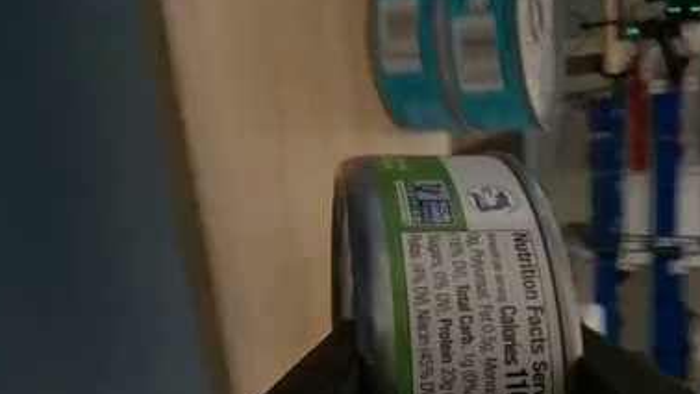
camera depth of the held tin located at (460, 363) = 0.086 m
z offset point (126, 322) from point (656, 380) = 0.255 m
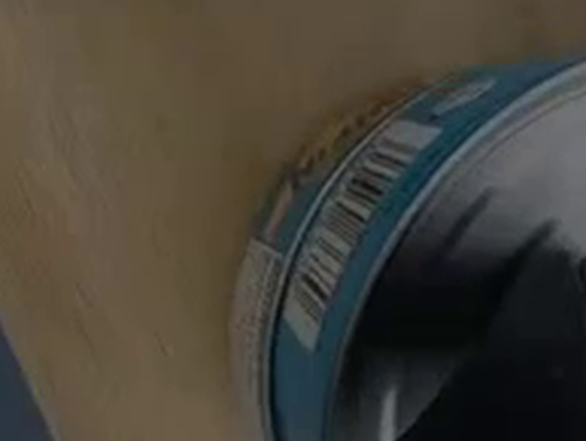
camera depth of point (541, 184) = 0.103 m
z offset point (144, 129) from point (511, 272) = 0.049 m
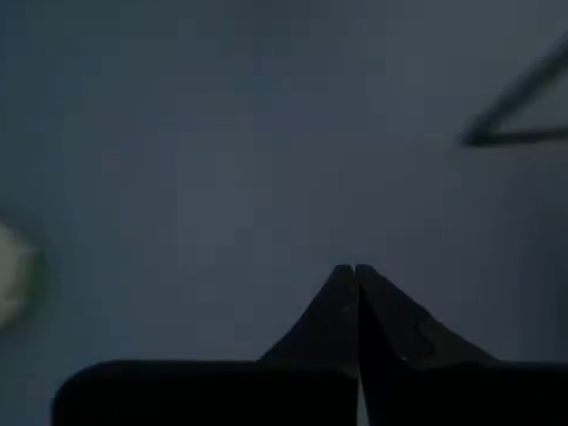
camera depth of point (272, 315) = 0.287 m
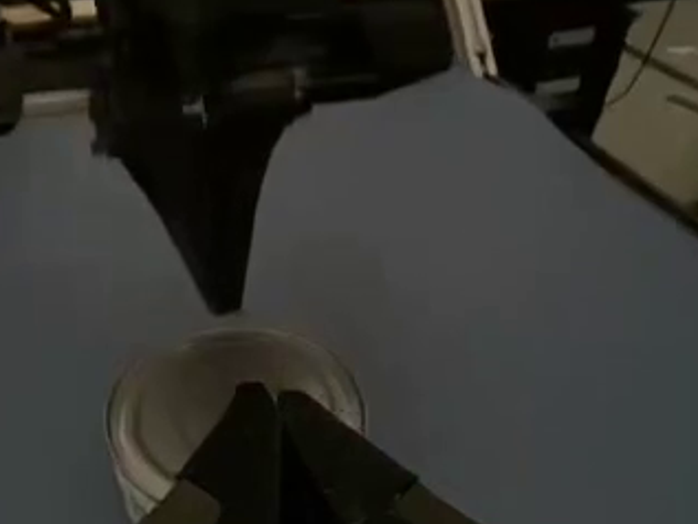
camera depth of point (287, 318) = 0.321 m
